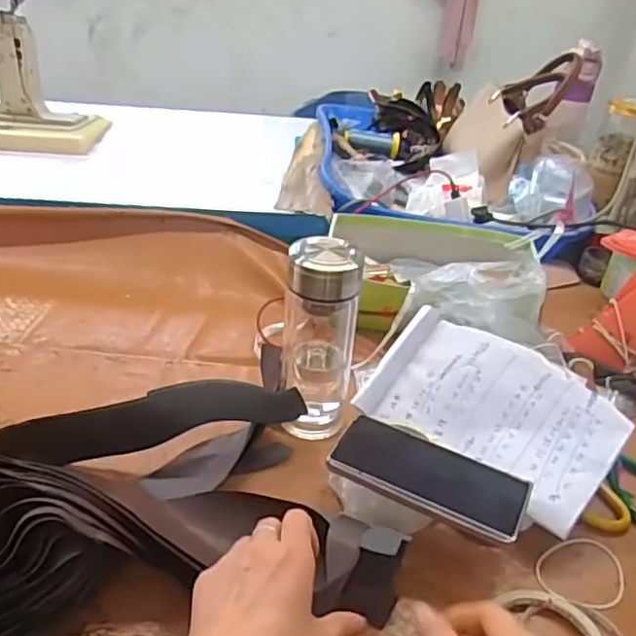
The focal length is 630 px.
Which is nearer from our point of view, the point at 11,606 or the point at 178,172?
the point at 11,606

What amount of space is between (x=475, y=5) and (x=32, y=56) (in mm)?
1507

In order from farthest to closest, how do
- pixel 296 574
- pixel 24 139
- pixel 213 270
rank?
1. pixel 24 139
2. pixel 213 270
3. pixel 296 574

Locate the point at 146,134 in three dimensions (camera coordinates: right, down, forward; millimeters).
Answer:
(-324, -345, 1212)

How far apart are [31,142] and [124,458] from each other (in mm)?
732

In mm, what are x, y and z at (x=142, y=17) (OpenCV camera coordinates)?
(-606, -1037, 2231)

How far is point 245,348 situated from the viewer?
32.01 inches

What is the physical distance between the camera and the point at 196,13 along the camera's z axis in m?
2.260

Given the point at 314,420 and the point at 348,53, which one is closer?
the point at 314,420

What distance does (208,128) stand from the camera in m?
1.293

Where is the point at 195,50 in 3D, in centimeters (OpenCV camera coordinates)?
(-43.8, -96.0, 231.6)

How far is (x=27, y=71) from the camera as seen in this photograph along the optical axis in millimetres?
1133

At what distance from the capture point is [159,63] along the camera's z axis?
91.23 inches

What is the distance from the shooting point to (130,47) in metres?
2.267

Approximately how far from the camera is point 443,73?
2.220m

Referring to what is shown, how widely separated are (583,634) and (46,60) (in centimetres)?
234.9

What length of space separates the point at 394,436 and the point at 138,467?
0.237 meters

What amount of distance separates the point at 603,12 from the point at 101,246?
1841 millimetres

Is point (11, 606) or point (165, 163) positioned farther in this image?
point (165, 163)

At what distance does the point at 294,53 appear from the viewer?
2318mm

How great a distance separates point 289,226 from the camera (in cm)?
93.6

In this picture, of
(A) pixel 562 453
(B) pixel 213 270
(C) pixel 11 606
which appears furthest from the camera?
(B) pixel 213 270

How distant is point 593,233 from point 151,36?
1815 mm
